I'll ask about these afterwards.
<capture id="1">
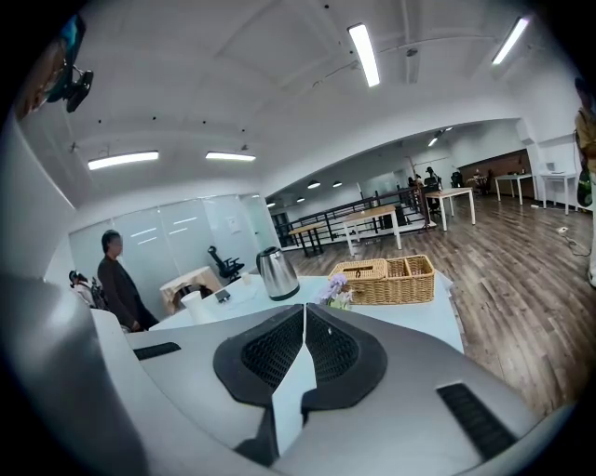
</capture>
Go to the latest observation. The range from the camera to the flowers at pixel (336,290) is 0.34 meters.
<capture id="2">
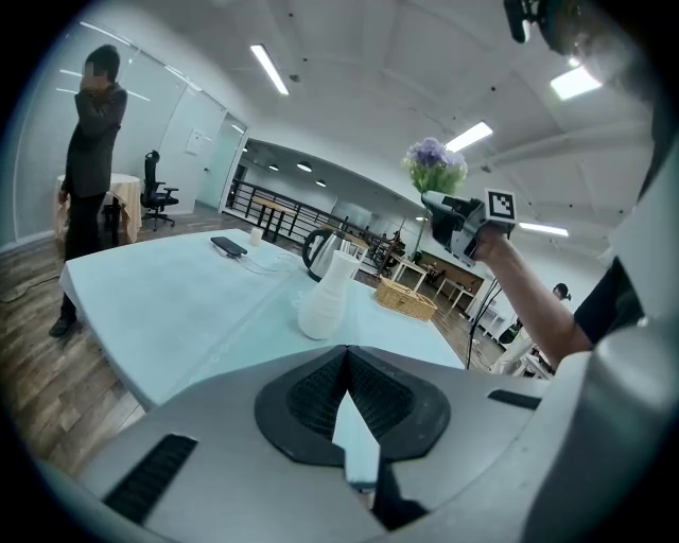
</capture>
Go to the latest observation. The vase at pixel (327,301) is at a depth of 0.32 meters.
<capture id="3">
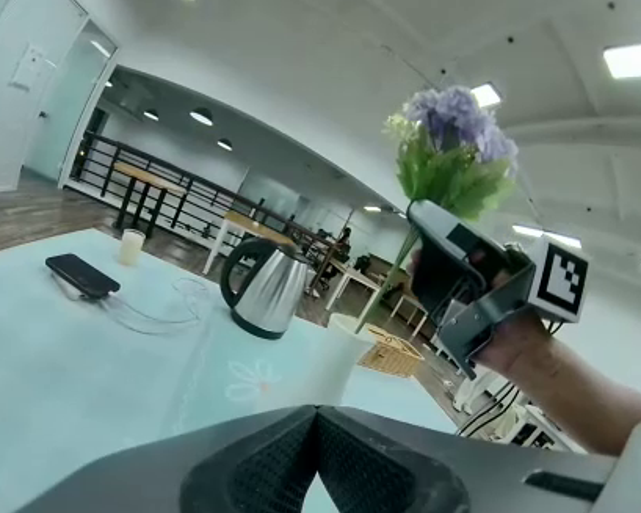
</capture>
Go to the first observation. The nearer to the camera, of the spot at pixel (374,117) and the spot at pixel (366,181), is the spot at pixel (374,117).
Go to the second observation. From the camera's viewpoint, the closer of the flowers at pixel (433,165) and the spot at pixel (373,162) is the flowers at pixel (433,165).
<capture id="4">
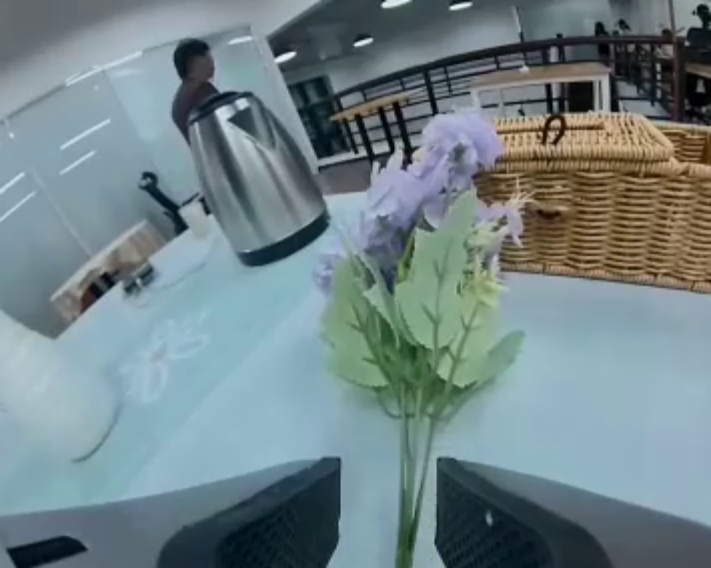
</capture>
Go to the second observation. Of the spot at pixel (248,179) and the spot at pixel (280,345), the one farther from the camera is the spot at pixel (248,179).
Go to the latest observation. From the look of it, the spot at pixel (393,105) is 2.64 meters from the camera.
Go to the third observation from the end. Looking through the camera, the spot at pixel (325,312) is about 0.32 meters away.
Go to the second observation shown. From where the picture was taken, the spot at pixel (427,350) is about 0.48 meters away.
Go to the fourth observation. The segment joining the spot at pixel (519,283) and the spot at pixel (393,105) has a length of 2.97 meters.
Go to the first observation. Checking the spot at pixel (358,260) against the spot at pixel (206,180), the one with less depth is the spot at pixel (358,260).
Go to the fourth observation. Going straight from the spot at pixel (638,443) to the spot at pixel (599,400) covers 0.03 meters.
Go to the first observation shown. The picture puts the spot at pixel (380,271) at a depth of 0.38 meters.
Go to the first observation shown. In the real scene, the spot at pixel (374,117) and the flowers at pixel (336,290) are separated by 3.63 meters, point to point.
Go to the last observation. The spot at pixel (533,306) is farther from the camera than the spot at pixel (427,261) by 0.04 meters.
